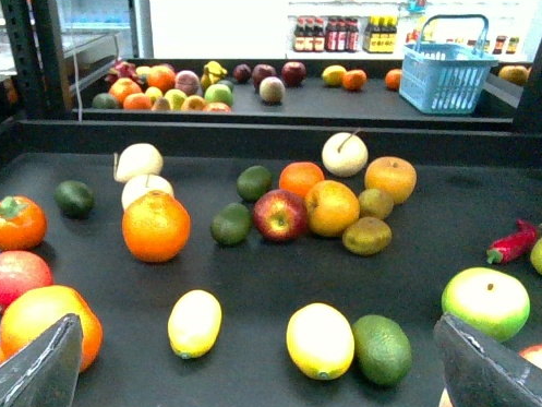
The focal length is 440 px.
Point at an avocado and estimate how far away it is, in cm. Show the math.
Pixel: (381, 348)
Opposite edges: (374, 314), (392, 385)
Size in the image = √((392 - 374)² + (385 - 314)²) = 73 px
True size ≈ 7.5 cm
Depth = focal length · true size / size in the image = 440 · 7.5 / 73 = 45.2 cm
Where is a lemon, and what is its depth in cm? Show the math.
Pixel: (321, 338)
Opposite edges: (320, 302), (320, 380)
Size in the image = 380 - 302 = 78 px
True size ≈ 8.2 cm
Depth = focal length · true size / size in the image = 440 · 8.2 / 78 = 46.3 cm
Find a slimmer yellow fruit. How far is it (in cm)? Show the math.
Pixel: (194, 322)
Opposite edges: (183, 358), (205, 291)
Size in the image = √((205 - 183)² + (358 - 291)²) = 71 px
True size ≈ 8.3 cm
Depth = focal length · true size / size in the image = 440 · 8.3 / 71 = 51.4 cm
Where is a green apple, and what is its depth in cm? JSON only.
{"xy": [486, 301], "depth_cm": 46.9}
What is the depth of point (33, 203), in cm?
67.2
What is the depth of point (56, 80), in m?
1.160
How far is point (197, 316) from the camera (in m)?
0.484
